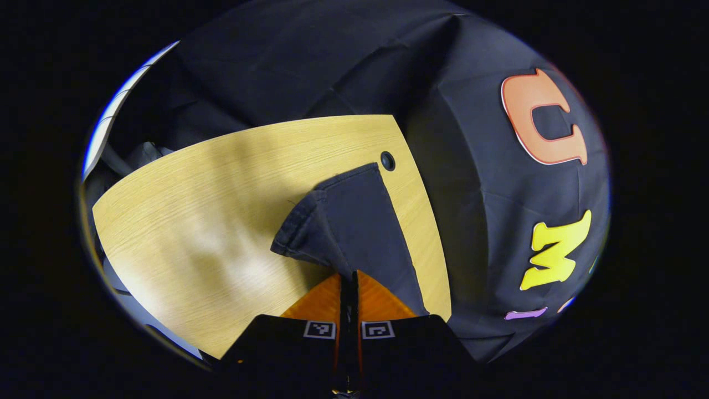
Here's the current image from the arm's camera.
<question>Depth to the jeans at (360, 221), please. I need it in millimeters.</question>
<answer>Maybe 320 mm.</answer>
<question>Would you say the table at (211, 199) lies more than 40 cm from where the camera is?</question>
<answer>no</answer>
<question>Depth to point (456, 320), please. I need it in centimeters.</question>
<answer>Somewhere near 68.5 cm.</answer>
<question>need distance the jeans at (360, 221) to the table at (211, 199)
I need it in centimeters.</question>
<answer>About 24.6 cm, straight-line.</answer>
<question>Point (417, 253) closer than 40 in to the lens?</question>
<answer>yes</answer>
